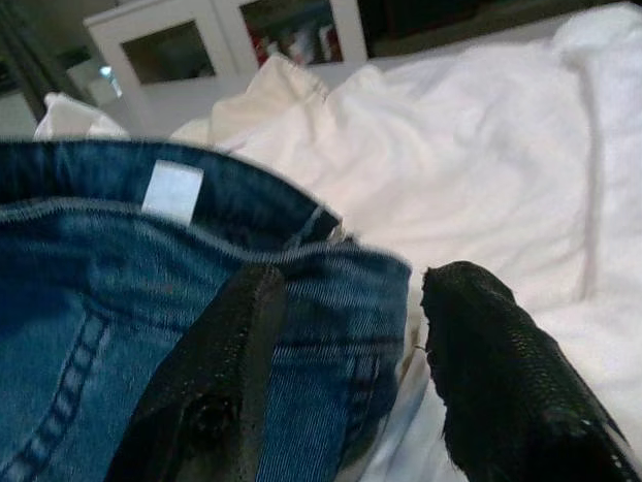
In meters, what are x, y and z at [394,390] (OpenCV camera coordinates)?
(0.028, 0.058, 0.160)

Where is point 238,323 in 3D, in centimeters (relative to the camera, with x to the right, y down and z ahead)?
(-1.4, 1.4, 7.2)

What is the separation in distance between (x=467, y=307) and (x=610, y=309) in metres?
0.131

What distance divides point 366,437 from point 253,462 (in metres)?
0.094

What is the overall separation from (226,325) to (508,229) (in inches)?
8.01

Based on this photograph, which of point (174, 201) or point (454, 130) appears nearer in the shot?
point (174, 201)

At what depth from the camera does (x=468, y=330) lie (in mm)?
78

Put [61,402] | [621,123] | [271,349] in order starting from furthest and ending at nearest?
1. [621,123]
2. [61,402]
3. [271,349]

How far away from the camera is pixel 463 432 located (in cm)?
7.7

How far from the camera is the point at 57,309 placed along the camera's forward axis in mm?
156

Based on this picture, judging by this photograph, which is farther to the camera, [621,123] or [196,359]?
[621,123]

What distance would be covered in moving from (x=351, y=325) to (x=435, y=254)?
9.5 cm

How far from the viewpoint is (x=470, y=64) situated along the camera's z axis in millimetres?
435

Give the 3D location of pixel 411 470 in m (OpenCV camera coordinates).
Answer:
(0.031, 0.079, 0.143)

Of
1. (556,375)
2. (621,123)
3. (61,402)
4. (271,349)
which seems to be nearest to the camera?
(556,375)

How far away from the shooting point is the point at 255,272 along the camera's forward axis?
0.091m

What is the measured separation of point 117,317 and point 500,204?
8.46 inches

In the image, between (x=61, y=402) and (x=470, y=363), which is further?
(x=61, y=402)

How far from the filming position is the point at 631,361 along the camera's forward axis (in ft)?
0.504

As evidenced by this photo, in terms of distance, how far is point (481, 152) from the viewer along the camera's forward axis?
0.971ft

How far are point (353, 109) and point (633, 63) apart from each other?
24.1 cm

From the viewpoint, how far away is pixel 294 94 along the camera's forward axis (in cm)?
47.7

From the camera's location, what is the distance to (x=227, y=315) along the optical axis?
0.075 metres
